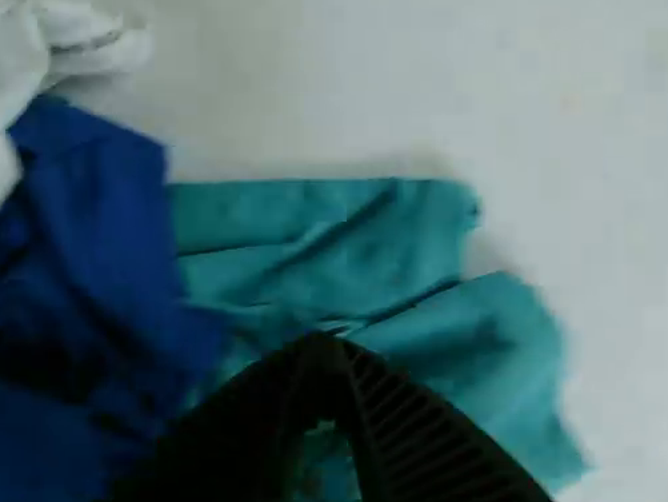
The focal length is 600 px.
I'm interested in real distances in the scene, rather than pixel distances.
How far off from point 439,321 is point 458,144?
0.08 m

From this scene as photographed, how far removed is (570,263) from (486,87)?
0.08m

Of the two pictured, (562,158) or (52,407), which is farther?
(562,158)

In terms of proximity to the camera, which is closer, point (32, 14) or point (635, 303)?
point (32, 14)

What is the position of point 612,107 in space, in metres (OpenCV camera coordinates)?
(0.111, -0.057, 0.235)

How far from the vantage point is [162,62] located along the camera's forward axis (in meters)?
0.25

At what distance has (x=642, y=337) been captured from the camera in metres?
0.23

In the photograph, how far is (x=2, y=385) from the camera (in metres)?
0.20

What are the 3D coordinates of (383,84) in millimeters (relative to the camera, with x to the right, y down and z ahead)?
(20, -67, 244)

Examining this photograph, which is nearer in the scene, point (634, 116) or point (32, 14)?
point (32, 14)

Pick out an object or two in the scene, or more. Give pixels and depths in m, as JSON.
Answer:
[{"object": "blue shirt", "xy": [63, 306], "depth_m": 0.194}, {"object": "teal shirt", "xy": [395, 266], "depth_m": 0.214}]

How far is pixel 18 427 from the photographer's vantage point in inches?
7.71

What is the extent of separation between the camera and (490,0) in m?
0.24

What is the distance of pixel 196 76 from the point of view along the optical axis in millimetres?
251

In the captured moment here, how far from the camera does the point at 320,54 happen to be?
0.25 meters

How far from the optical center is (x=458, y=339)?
200 mm

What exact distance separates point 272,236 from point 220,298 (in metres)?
0.03
